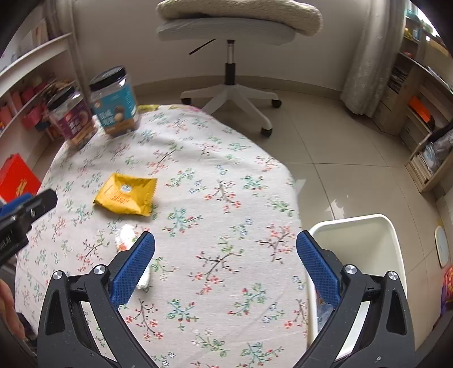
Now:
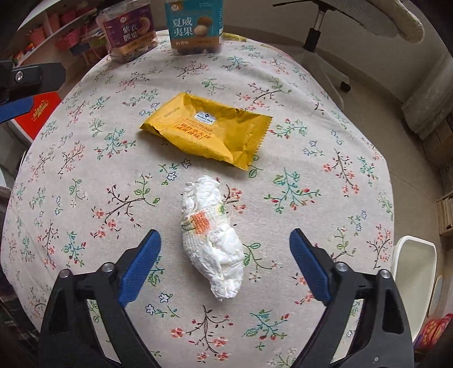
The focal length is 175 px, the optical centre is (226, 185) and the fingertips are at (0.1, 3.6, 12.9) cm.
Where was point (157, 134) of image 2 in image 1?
[102, 205]
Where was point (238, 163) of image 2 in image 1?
[143, 213]
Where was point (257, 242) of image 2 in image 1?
[161, 256]
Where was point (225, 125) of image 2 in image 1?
[136, 190]
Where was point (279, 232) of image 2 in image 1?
[174, 248]
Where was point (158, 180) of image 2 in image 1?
[108, 232]
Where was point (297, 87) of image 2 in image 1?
[192, 139]
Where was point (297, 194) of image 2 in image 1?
[184, 222]
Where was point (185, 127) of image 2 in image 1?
[115, 197]
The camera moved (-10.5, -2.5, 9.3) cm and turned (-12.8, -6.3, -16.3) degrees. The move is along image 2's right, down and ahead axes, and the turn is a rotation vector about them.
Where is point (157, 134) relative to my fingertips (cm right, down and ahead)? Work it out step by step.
In image 1: (102, 205)
Lens distortion: too large to triangulate
Depth ≈ 15.8 cm
Right of the camera ≈ -6.8 cm
Down from the camera ≈ -5.0 cm
From the fingertips = (right, down, depth) - fingertips = (-6.8, -5.0, 15.8) - (0.1, 3.6, 12.9) = (-6.9, -8.6, 2.9) cm
Between the fingers? no
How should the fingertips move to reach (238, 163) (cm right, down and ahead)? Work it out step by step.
In image 1: (143, 213)
Lens distortion: too large to triangulate
Depth ≈ 15.4 cm
Right of the camera = (x - centre x) * depth / focal length = (238 - 226) * 15.4 / 175 = 1.1 cm
Down from the camera = (y - centre y) * depth / focal length = (163 - 185) * 15.4 / 175 = -1.9 cm
From the fingertips = (right, down, depth) - fingertips = (1.1, -1.9, 15.4) - (0.1, 3.6, 12.9) = (1.0, -5.5, 2.5) cm
Between the fingers? no
